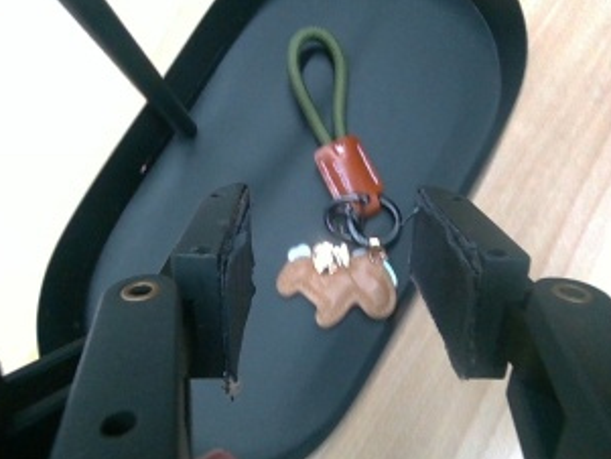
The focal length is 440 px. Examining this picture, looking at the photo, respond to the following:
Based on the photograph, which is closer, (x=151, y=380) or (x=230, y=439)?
(x=151, y=380)

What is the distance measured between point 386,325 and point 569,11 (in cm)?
19.3

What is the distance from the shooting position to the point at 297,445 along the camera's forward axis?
8.21 inches

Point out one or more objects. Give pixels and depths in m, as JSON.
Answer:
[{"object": "black oval tray", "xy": [423, 76], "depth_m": 0.234}, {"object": "keychain", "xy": [342, 167], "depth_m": 0.218}]

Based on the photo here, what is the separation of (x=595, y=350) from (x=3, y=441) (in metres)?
0.08

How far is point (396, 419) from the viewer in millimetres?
208

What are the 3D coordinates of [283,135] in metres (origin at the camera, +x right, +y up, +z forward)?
(-0.012, 0.050, 0.235)

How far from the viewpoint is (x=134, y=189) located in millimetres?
234

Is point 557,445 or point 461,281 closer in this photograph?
point 557,445

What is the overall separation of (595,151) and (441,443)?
163 mm

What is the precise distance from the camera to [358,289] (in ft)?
0.70

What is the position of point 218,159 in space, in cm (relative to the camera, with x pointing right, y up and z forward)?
(-4.7, 3.7, 23.5)

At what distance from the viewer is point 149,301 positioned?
7.2 centimetres

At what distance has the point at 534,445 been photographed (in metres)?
0.07

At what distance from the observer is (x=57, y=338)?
209mm

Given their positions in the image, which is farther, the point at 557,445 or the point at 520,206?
the point at 520,206

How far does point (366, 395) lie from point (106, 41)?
185 mm

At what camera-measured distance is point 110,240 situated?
231mm
